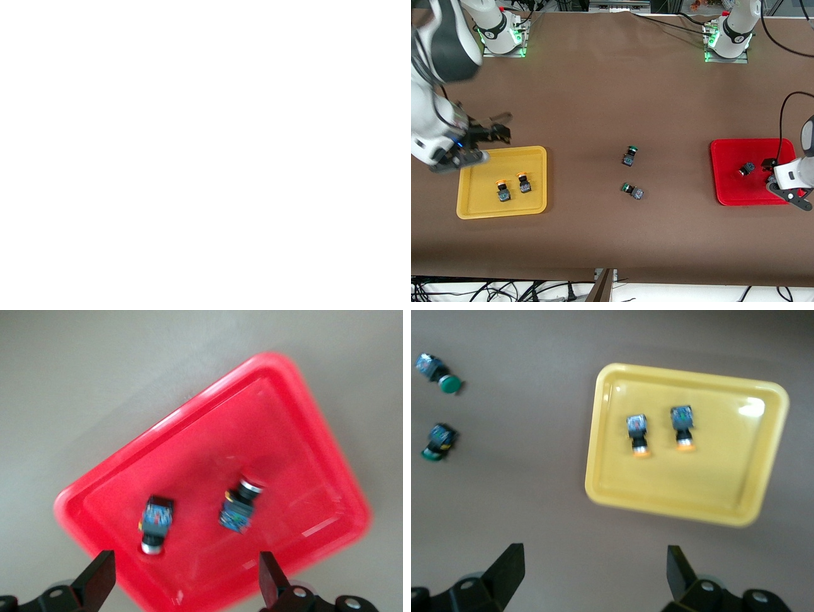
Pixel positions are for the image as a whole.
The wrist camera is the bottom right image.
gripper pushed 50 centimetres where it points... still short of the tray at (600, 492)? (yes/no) no
